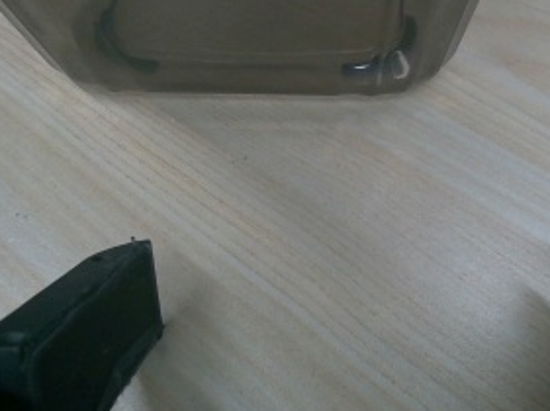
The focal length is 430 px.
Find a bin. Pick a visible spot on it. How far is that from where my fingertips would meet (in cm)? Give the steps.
Where the fingertips would meet: at (359, 251), depth ≈ 11.2 cm
Bin: at (245, 42), depth ≈ 14.1 cm
Forward = object depth - fingertip depth = 14.1 - 11.2 = 2.9 cm
Right of the fingertips ≈ -3.6 cm
Down from the fingertips ≈ -6.8 cm
Straight-line distance = sqrt(forward^2 + right^2 + down^2) = sqrt(2.9^2 + (-3.6)^2 + (-6.8)^2) = 8.2 cm
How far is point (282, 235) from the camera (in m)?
0.11
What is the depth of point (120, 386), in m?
0.07
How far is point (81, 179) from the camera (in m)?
0.12
